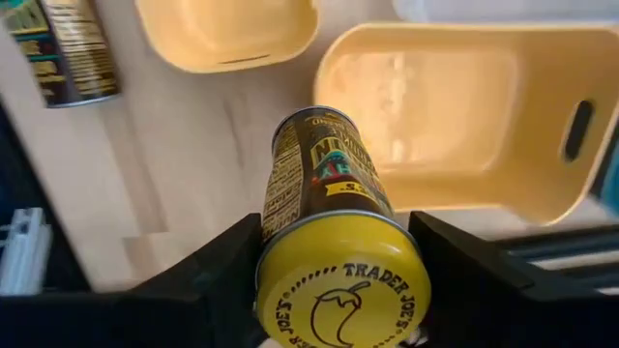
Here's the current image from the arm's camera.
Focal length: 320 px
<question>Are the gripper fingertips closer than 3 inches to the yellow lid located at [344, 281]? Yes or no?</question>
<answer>Yes.</answer>
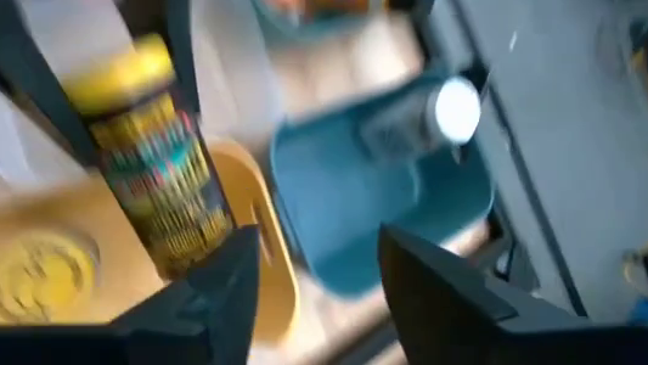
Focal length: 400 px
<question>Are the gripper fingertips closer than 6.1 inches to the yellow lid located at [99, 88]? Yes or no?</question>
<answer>Yes.</answer>
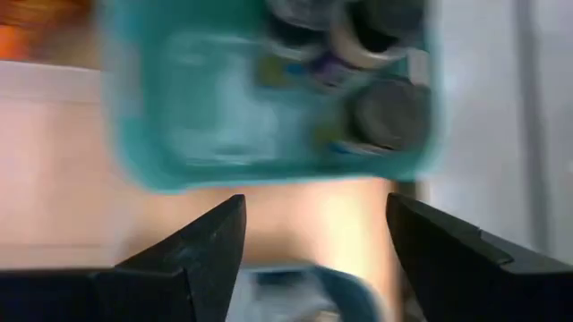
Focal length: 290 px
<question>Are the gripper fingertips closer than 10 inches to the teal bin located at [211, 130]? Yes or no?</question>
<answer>Yes.</answer>
